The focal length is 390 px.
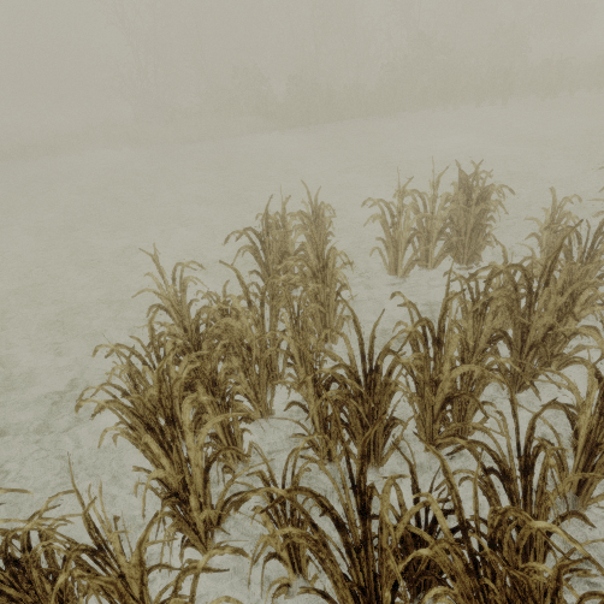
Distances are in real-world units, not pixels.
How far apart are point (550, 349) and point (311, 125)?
22.4 meters

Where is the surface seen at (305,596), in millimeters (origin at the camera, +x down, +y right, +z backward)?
(2265, 12, -2996)

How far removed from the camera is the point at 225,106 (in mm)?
24127

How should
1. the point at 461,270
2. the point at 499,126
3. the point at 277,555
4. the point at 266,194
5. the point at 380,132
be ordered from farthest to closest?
the point at 380,132 > the point at 499,126 > the point at 266,194 > the point at 461,270 > the point at 277,555

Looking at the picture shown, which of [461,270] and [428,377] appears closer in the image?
[428,377]

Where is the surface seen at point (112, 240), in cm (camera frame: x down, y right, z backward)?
(-177, -545, -1063)

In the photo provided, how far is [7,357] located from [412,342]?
262 inches

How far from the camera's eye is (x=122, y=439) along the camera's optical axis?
4.49 metres

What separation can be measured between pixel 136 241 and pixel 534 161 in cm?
1191

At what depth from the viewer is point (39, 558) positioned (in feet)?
7.69

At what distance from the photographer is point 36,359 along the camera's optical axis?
6.13 metres

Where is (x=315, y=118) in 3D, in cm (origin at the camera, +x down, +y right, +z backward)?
(-1123, 77, -2358)

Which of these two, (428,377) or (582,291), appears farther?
(582,291)

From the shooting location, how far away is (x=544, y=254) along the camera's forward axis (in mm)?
5895

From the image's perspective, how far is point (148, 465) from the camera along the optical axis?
13.6ft

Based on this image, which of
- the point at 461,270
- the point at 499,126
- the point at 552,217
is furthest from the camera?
the point at 499,126

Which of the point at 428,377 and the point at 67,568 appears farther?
the point at 428,377

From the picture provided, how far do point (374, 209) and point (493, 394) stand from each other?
21.8 ft

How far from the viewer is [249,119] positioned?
26.5m

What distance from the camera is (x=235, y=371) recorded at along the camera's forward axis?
4.90 meters
